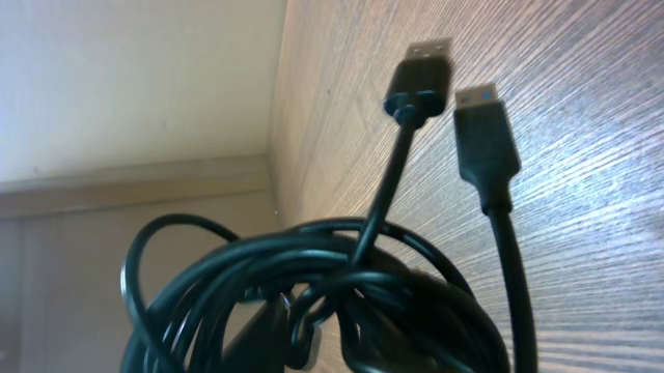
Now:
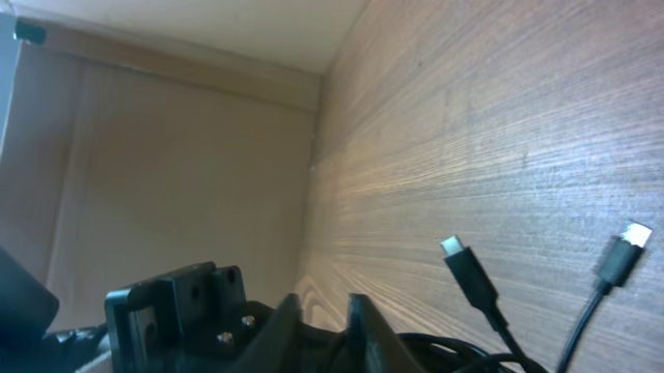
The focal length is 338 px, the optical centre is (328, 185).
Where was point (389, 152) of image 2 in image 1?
[336, 186]
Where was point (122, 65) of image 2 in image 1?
[64, 210]
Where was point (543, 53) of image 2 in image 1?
[412, 15]
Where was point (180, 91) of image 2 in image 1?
[129, 215]
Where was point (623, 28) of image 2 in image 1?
out of view
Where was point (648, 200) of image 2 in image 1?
[563, 78]
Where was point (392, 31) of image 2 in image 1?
[300, 80]
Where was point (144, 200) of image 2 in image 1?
[116, 343]
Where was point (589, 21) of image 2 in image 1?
out of view
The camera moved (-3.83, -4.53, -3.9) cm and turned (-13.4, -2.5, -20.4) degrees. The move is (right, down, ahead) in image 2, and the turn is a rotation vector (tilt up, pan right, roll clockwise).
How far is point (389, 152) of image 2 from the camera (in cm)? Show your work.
Match in image 1: (336, 186)
Lens distortion: small
Without the rotation = (336, 186) rotated by (13.4, 2.5, 20.4) degrees = (364, 113)
Disparity in y = 113 - 152 = -39 px
Pixels from centre = 113 - 185 = -72 px
Depth = (focal length * move down - pixels from centre * move ahead) / disparity = (338 * (-4.53) - (-72) * (-3.9)) / (-39) = (-1531.14 - 280.8) / (-39) = -1811.94 / (-39) = 46.5 cm
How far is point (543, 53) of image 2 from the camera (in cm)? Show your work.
Match in image 1: (412, 15)
Lens distortion: small
Without the rotation = (412, 15) rotated by (13.4, 2.5, 20.4) degrees = (521, -49)
Disparity in y = -49 - 53 = -102 px
Pixels from centre = -49 - 185 = -234 px
Depth = (focal length * move down - pixels from centre * move ahead) / disparity = (338 * (-4.53) - (-234) * (-3.9)) / (-102) = (-1531.14 - 912.6) / (-102) = -2443.74 / (-102) = 24.0 cm
